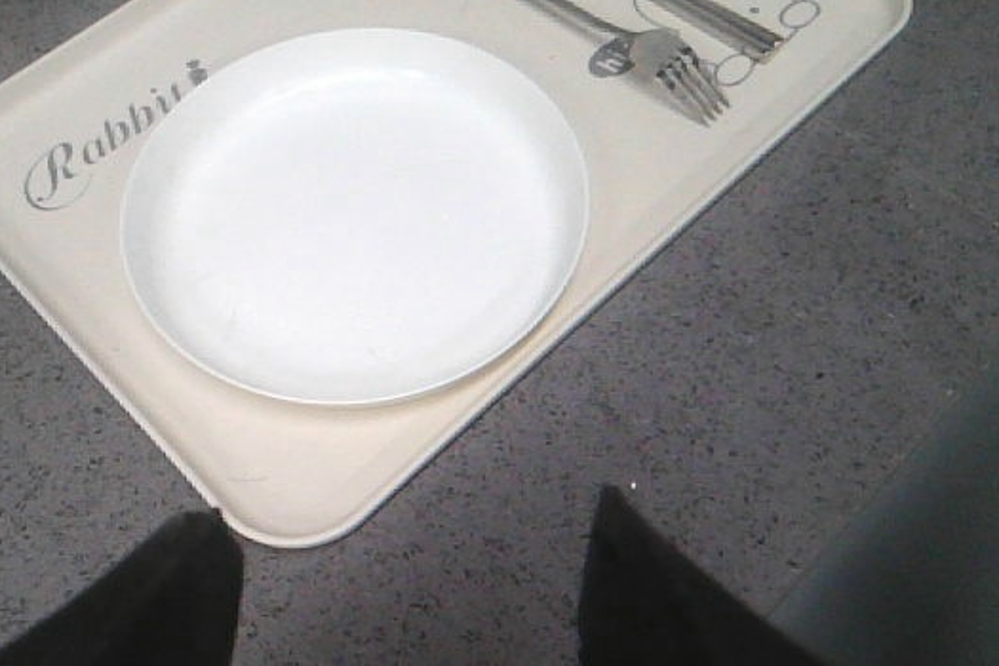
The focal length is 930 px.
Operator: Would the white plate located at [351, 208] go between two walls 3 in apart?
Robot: No
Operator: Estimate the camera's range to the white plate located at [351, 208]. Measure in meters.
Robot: 0.385 m
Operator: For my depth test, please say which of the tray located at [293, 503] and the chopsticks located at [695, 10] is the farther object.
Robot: The chopsticks
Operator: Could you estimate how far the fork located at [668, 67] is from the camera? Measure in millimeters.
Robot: 412 mm
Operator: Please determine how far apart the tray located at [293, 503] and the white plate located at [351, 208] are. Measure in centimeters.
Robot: 12.8 cm
